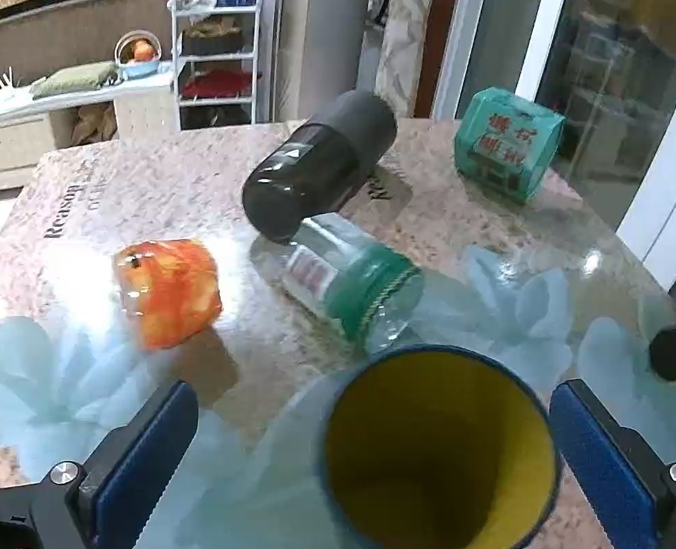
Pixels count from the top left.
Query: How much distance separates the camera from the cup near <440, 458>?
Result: 18.3 centimetres
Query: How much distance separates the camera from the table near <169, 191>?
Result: 38.9 centimetres
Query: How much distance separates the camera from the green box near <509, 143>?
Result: 37.9 centimetres
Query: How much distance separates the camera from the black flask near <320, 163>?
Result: 31.8 centimetres
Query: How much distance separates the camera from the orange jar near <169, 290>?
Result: 22.8 centimetres
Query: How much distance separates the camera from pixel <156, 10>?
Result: 148.1 centimetres
